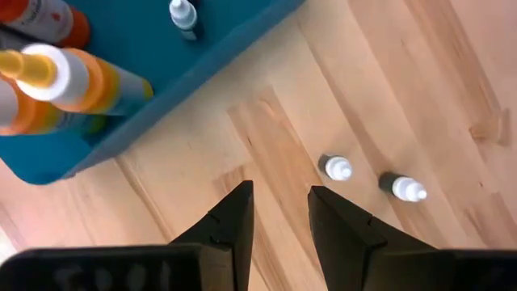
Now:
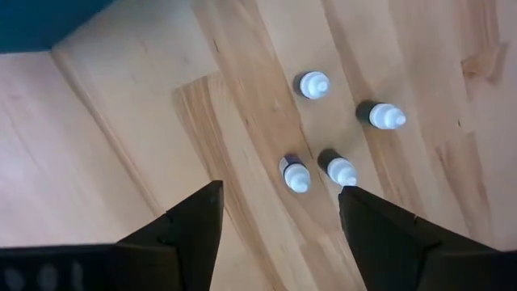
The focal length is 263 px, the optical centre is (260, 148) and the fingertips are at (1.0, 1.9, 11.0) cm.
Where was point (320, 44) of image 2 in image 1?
[338, 128]
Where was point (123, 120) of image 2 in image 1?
[172, 207]
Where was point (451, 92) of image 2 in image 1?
[465, 156]
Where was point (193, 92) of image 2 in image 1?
[232, 180]
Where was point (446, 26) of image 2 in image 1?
[447, 100]
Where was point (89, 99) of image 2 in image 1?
[144, 192]
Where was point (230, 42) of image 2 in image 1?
[261, 136]
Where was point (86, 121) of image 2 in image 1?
[139, 209]
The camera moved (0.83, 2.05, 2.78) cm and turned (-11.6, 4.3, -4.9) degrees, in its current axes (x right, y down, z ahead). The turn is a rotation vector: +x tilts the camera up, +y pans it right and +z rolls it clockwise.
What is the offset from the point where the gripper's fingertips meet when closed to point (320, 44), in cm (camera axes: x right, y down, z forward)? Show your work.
Same point in image 1: (338, 128)
Lens distortion: small
Corrected for the turn = (338, 128) rotated by (11.6, -4.3, 4.9) degrees = (323, 80)
Parallax in y = 80 - 44 = 36 px
Pixels from centre = 80 - 148 = -68 px
Depth = (focal length · move down - pixels from centre · move ahead) / parallax = (263 · 2.05 - (-68) · 2.78) / 36 = (539.15 - (-189.04)) / 36 = 728.19 / 36 = 20.2 cm
Right of the camera = (x - centre x) · depth / focal length = (320 - 260) · 20.2 / 263 = 4.6 cm
Down from the camera = (y - centre y) · depth / focal length = (44 - 148) · 20.2 / 263 = -8.0 cm
Offset = (right, down, depth) - fingertips = (4.6, -8.0, 20.2) - (1.0, 1.9, 11.0) = (3.6, -9.9, 9.2) cm
Would the fingertips close on that exact spot? no
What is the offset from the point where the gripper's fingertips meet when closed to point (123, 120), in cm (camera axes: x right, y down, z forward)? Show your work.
Same point in image 1: (172, 207)
Lens distortion: small
Corrected for the turn = (172, 207) rotated by (11.6, -4.3, 4.9) degrees = (149, 145)
Parallax in x = 149 - 123 = 26 px
Pixels from centre = 149 - 260 = -111 px
Depth = (focal length · move right - pixels from centre · move ahead) / parallax = (263 · 0.83 - (-111) · 2.78) / 26 = (218.29 - (-308.58)) / 26 = 526.87 / 26 = 20.3 cm
Right of the camera = (x - centre x) · depth / focal length = (123 - 260) · 20.3 / 263 = -10.6 cm
Down from the camera = (y - centre y) · depth / focal length = (120 - 148) · 20.3 / 263 = -2.2 cm
Offset = (right, down, depth) - fingertips = (-10.6, -2.2, 20.3) - (1.0, 1.9, 11.0) = (-11.6, -4.1, 9.3) cm
Would the fingertips close on that exact spot? no
